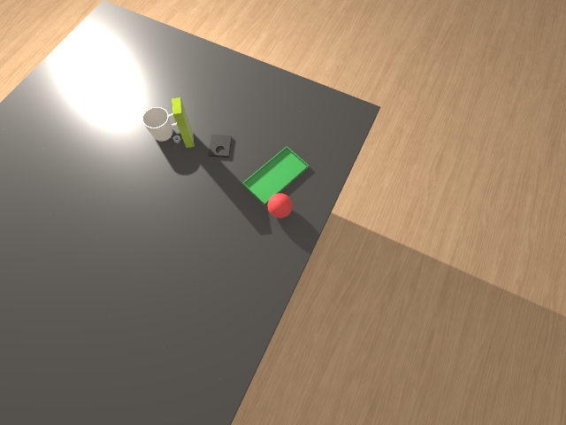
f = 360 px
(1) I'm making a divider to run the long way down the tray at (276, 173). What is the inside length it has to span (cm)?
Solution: 17.2
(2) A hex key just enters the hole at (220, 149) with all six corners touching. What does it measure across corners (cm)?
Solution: 2.7
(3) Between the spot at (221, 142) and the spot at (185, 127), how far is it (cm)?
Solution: 12.4
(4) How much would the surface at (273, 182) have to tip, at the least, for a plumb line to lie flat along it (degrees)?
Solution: 90
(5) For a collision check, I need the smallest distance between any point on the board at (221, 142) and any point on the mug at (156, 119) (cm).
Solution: 9.6
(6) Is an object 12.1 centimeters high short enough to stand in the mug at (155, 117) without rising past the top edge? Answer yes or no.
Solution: No
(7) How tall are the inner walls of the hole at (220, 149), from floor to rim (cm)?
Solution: 0.6
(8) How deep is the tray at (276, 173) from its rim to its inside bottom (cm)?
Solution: 0.9
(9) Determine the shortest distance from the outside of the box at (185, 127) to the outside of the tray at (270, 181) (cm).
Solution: 19.6
